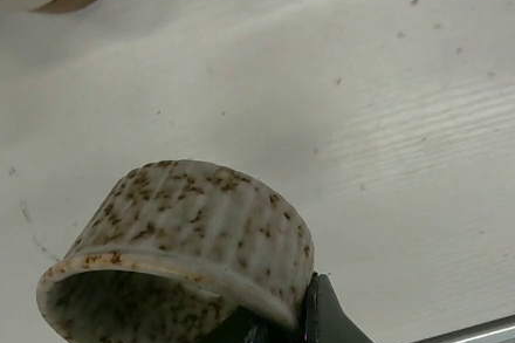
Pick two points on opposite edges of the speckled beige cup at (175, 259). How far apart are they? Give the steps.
Physical size ≈ 7.1 cm
Endpoints: (38, 287), (308, 232)
Size in the image = √((308 - 38)² + (287 - 232)²) = 276 px
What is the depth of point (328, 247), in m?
0.256
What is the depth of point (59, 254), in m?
0.254
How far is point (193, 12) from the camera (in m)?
0.211
